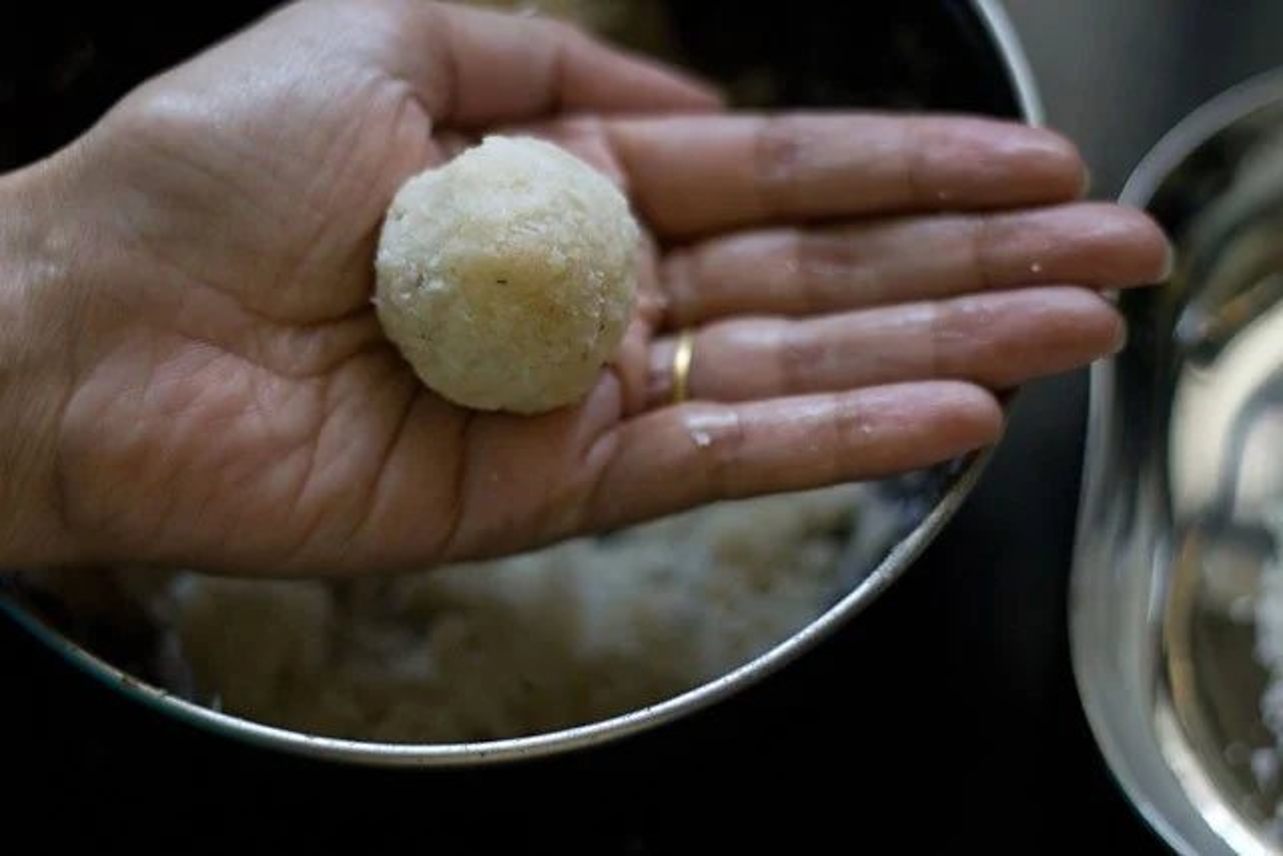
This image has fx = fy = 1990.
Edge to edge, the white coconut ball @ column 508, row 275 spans 3.8 cm.
